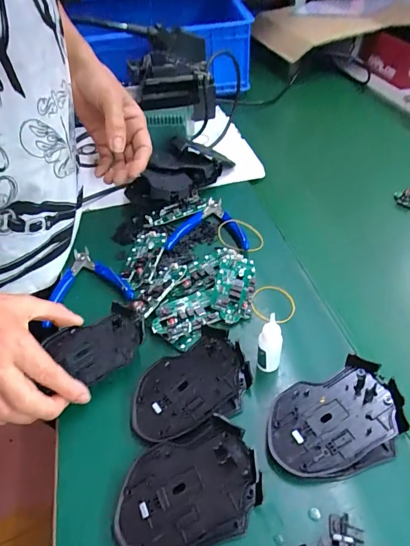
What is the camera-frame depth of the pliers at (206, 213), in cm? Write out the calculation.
Opposite edges: (164, 244), (249, 245)
Physical size across the line of sight ≈ 11.8 cm
Apparent size = sqrt((249 - 164)^2 + (245 - 244)^2) = 85 px
Focal length ≈ 380 px
Depth = focal length * physical size / apparent size = 380 * 11.8 / 85 = 52.8 cm
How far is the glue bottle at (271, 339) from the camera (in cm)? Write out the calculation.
Opposite edges: (272, 313), (269, 372)
Physical size across the line of sight ≈ 5.6 cm
Apparent size = sqrt((272 - 269)^2 + (372 - 313)^2) = 59 px
Depth = focal length * physical size / apparent size = 380 * 5.6 / 59 = 36.1 cm
